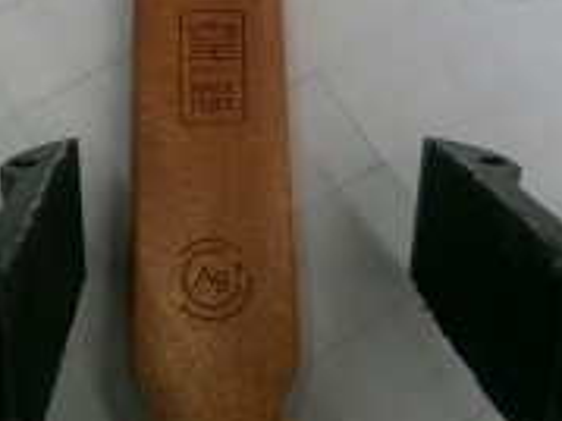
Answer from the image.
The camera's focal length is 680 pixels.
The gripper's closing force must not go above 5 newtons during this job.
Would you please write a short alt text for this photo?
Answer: A brown wooden piece with dark engraved markings lies on a pale, lined surface between two black gripper jaws.
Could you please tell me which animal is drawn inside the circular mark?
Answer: There is no animal inside the circular mark; it contains letters that look like "Ag".
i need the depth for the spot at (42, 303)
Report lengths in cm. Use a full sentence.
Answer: The camera sees the spot at (42, 303) at a depth of 7.3 cm.
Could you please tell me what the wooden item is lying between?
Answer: Two dark gripper jaws
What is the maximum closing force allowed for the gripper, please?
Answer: The maximum closing force allowed is 5 newtons.
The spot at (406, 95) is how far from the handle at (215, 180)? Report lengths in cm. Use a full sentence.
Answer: The spot at (406, 95) lies at a distance from the handle at (215, 180) of about 3.9 cm.
